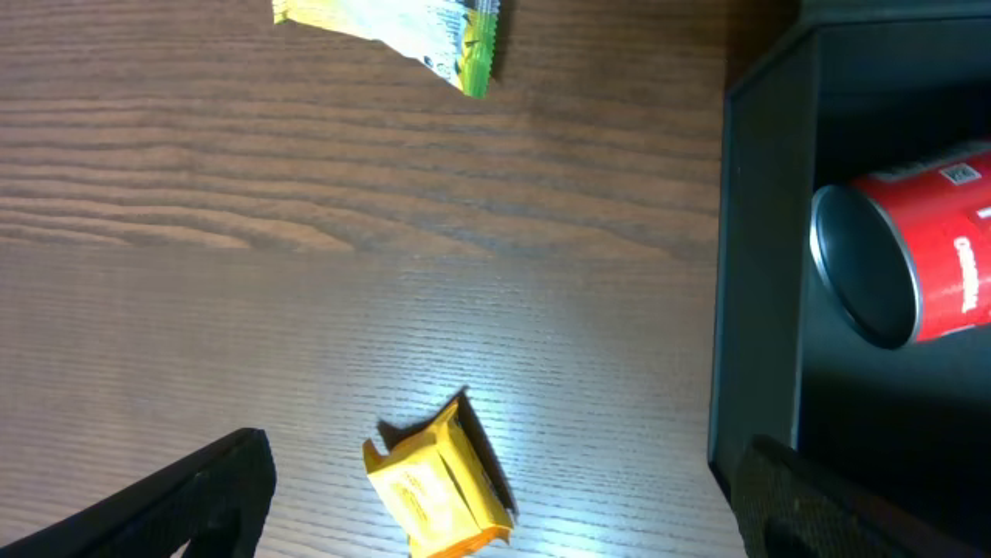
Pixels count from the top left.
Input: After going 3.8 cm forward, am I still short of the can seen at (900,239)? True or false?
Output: True.
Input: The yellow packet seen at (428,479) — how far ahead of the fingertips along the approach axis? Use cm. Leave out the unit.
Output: 10.6
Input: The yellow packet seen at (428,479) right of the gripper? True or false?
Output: False.
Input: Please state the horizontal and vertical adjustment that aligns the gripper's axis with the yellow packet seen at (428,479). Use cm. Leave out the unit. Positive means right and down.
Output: (-3.4, 12.3)
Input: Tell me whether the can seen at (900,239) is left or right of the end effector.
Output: right
